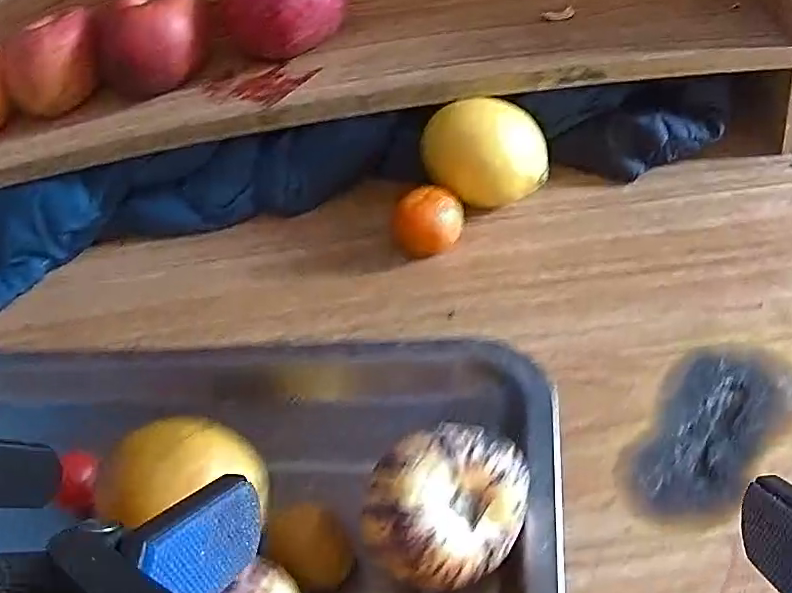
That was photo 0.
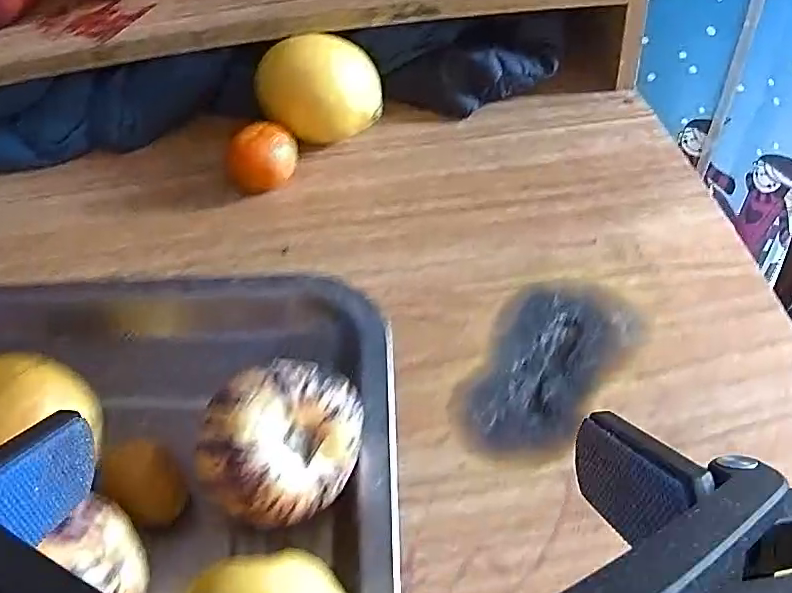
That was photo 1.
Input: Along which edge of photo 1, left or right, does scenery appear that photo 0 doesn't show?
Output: Right
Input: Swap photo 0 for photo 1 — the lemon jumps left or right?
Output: Left
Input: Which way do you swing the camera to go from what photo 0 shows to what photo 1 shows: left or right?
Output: Right
